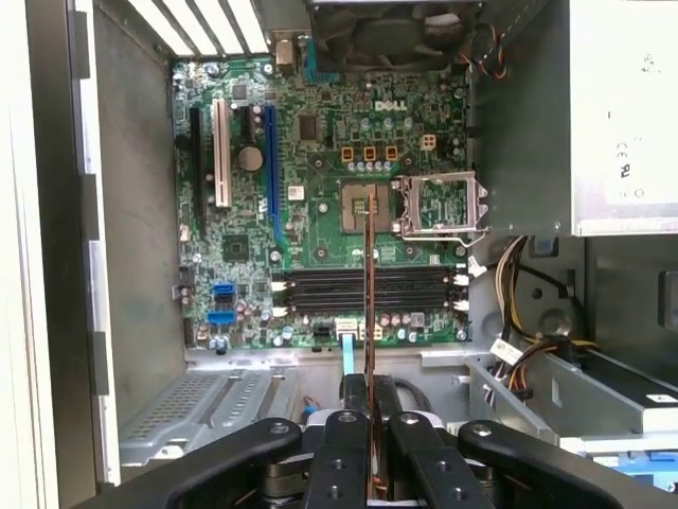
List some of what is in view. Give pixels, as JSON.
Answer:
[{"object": "cables", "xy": [513, 275]}]

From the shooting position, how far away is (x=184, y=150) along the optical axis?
34.7cm

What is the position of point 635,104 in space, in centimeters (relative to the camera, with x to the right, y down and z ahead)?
(15.0, -7.9, 21.1)

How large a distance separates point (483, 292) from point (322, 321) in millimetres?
144

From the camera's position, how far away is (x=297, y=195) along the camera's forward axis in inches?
13.91

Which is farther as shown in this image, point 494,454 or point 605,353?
point 605,353

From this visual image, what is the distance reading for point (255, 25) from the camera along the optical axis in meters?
0.299

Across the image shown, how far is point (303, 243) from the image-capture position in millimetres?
356

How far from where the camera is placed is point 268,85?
348 mm

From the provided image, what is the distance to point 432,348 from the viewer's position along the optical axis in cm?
37.1

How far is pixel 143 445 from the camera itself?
233 mm

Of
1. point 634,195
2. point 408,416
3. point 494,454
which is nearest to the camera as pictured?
point 494,454

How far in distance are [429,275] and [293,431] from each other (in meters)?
0.261

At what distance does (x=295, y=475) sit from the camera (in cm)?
10.4

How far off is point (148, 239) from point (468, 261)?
10.23 inches

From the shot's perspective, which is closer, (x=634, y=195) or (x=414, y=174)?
(x=634, y=195)

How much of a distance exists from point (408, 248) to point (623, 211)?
168 mm

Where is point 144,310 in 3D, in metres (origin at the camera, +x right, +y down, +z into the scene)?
(-0.139, 0.036, 0.298)
